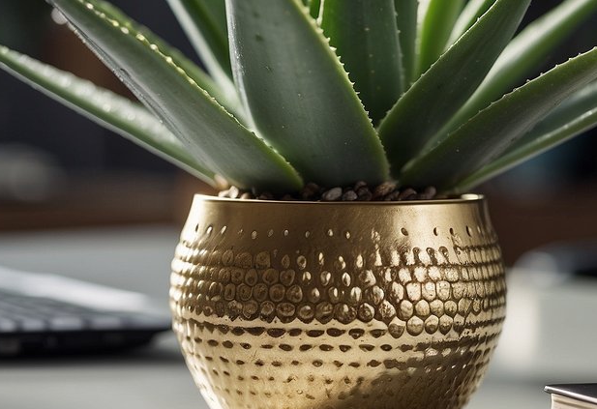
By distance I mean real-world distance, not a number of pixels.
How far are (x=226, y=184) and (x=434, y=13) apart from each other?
13 centimetres

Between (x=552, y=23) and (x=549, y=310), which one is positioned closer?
(x=552, y=23)

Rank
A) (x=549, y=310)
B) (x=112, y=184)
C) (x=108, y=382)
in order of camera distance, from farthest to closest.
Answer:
(x=112, y=184) → (x=549, y=310) → (x=108, y=382)

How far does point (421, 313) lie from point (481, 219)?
2.5 inches

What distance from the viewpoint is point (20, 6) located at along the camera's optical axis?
549 centimetres

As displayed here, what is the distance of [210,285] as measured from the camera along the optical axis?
575mm

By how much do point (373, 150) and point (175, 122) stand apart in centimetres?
8

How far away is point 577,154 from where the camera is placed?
4480 mm

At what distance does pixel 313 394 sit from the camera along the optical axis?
569 mm

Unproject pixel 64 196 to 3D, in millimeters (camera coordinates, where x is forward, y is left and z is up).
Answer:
(3843, 653, 22)

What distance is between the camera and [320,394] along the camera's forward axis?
1.87 ft

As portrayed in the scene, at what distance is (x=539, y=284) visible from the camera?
1.37 m

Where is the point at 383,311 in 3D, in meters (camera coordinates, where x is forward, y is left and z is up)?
(0.55, -0.03, -0.04)

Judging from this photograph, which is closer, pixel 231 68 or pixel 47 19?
pixel 231 68

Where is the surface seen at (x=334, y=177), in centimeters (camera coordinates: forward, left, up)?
(58, -2, 1)

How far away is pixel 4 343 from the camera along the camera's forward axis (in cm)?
84

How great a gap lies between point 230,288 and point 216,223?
1.2 inches

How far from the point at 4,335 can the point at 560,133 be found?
40cm

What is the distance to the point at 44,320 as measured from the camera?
854mm

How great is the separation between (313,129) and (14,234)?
3322 mm

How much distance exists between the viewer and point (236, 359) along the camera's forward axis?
1.87ft

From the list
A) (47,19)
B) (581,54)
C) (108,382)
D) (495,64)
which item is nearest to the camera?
(581,54)

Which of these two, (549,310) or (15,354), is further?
(549,310)
